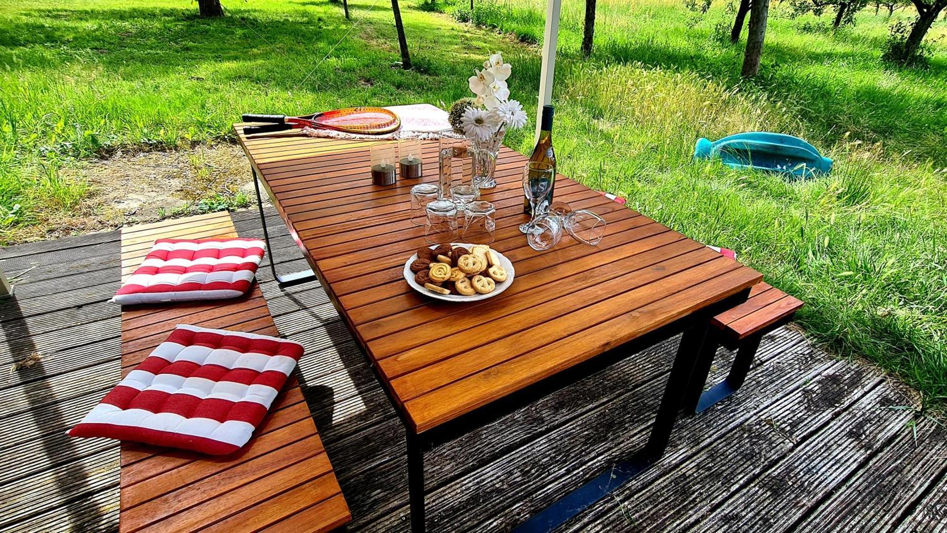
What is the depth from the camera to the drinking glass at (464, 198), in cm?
144.4
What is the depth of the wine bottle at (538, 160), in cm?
135.9
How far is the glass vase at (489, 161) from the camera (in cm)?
157.2
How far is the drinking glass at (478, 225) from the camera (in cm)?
139.2
